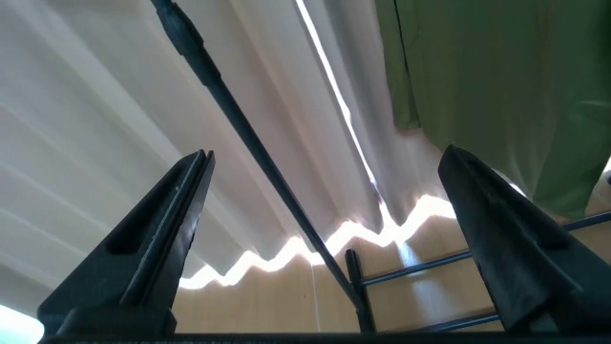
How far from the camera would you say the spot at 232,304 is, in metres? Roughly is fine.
1.06
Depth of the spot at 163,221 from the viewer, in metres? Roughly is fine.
0.11
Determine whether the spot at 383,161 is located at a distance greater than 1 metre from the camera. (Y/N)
N.
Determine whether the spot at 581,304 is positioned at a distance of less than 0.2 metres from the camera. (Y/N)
Y.
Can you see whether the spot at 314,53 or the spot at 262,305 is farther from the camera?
spot at 262,305
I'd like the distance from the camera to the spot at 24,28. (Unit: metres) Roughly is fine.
0.56
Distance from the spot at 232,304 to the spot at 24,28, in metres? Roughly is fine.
0.90
